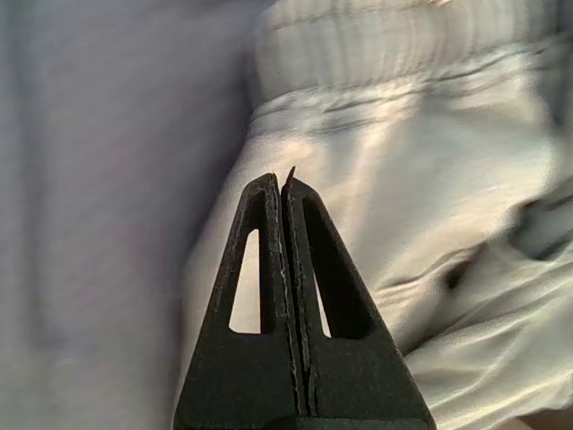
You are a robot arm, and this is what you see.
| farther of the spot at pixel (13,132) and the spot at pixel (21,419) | the spot at pixel (21,419) |
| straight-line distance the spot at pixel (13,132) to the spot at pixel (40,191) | 2.1 centimetres |
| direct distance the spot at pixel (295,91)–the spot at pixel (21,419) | 16.0 centimetres |
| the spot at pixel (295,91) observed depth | 16.8 centimetres |
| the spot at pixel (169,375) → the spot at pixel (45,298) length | 6.8 centimetres |
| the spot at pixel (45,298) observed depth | 16.1 centimetres |
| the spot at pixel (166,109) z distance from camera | 16.8 centimetres |
